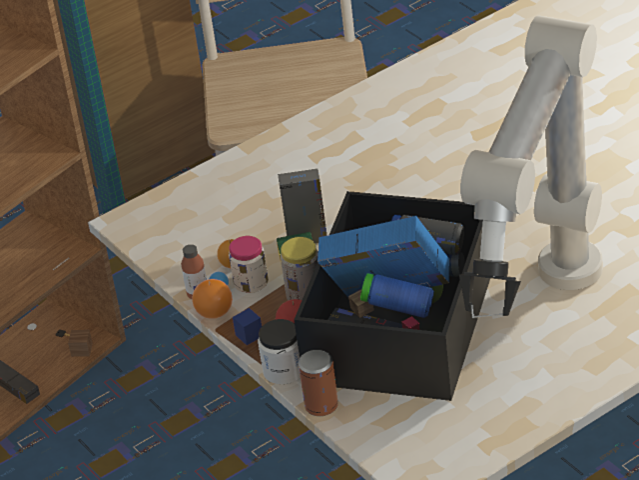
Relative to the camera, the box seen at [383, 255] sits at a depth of 13.8 ft.
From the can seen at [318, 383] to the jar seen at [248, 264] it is 1.3 ft.
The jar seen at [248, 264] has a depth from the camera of 14.6 ft.
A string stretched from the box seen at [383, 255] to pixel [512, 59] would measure 3.3 ft.
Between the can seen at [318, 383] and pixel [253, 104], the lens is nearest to the can seen at [318, 383].
